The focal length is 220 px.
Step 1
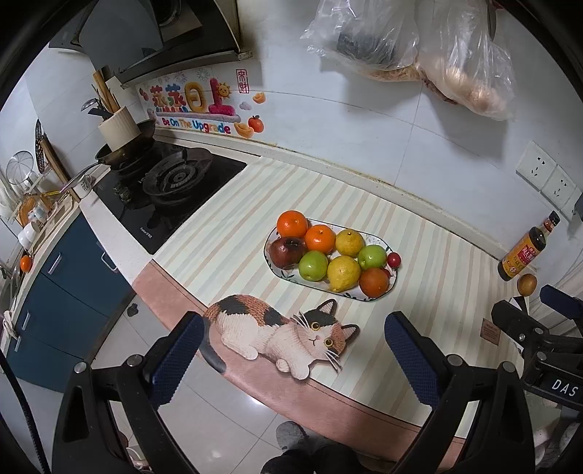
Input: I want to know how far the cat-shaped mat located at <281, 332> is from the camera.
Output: 387 millimeters
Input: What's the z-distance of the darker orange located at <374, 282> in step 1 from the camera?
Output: 367 millimeters
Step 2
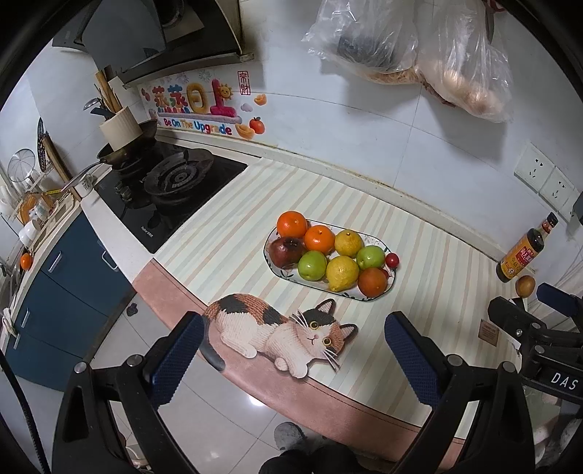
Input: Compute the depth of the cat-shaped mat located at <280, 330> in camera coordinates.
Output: 392 millimeters
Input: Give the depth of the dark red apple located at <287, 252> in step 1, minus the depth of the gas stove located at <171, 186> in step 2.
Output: -197 millimeters
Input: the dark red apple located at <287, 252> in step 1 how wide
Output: 71 millimeters
